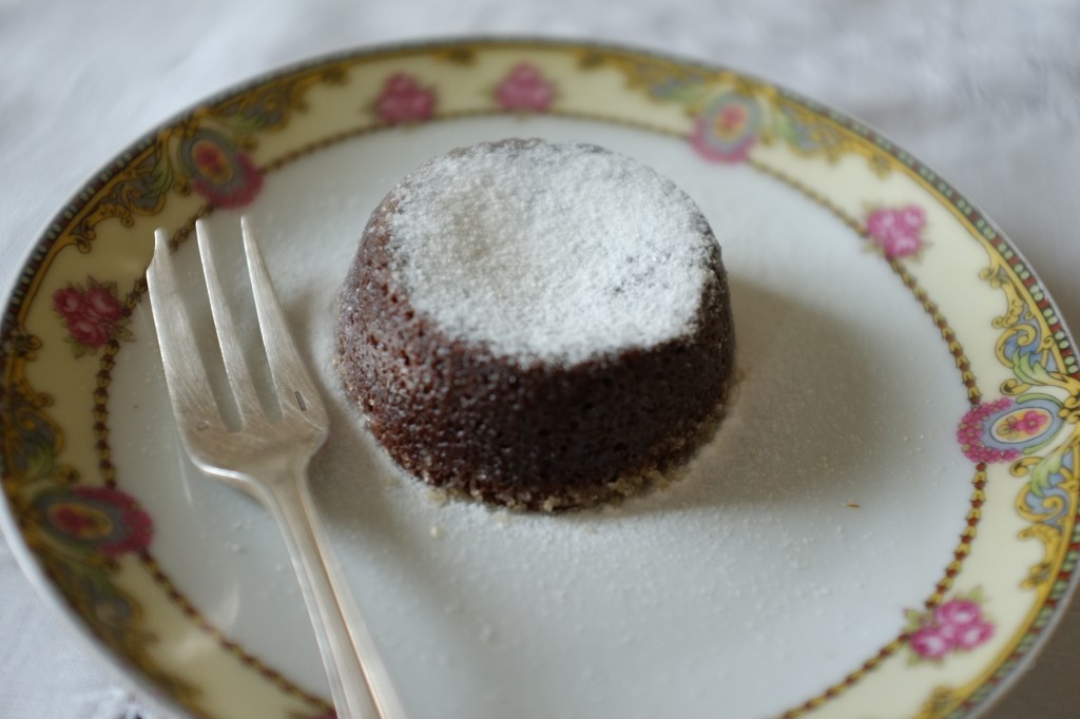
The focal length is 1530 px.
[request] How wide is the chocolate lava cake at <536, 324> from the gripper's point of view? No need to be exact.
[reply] 0.07 m
